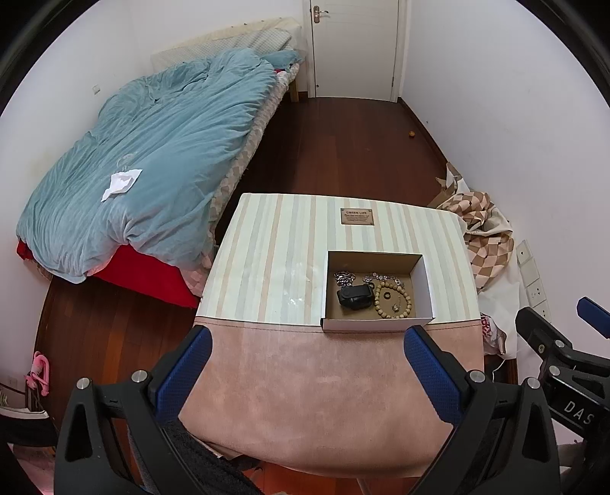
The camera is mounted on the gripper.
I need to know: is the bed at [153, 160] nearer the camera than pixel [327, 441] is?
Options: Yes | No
No
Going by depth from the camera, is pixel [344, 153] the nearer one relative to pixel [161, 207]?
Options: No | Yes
No
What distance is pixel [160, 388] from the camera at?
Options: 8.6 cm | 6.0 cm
6.0 cm
